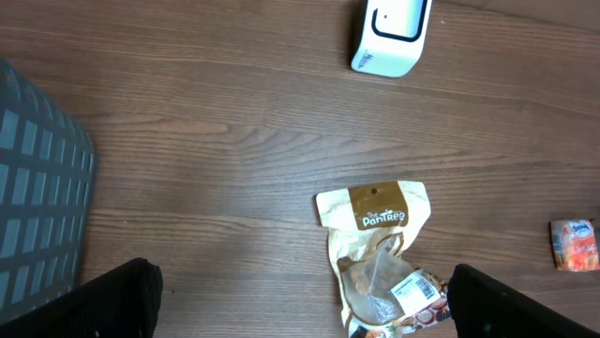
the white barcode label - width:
4.7 cm
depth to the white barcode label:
36.8 cm
